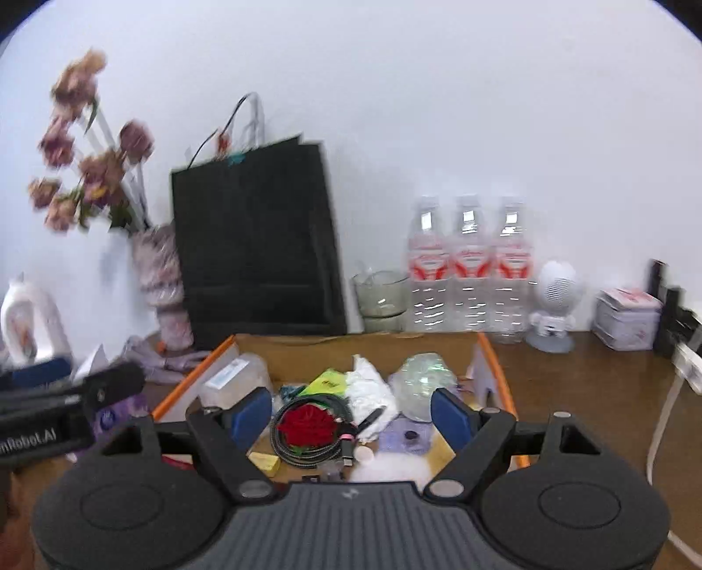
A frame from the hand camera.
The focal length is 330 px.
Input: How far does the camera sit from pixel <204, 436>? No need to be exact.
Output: 7 centimeters.
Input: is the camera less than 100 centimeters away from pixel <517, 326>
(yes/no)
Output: Yes.
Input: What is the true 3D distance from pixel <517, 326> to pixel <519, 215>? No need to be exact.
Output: 18 centimeters.
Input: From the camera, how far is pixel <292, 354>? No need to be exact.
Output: 42 centimeters.
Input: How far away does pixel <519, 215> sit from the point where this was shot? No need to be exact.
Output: 41 centimeters.
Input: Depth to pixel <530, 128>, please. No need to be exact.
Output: 38 centimeters.
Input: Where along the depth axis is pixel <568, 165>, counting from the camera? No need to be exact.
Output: 38 centimeters.
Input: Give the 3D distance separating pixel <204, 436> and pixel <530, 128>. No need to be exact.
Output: 53 centimeters.
